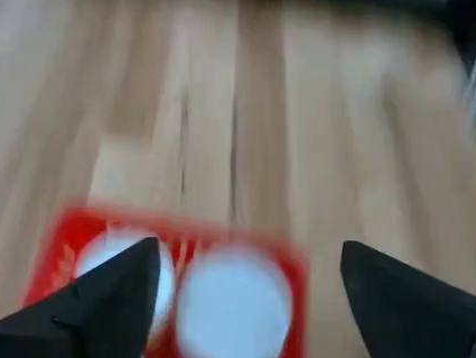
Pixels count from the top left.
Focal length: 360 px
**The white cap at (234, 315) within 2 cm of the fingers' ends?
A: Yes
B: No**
B

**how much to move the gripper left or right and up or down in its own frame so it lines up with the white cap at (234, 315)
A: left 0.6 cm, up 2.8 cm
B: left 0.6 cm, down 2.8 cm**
B

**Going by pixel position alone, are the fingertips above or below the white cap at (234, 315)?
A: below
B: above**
B

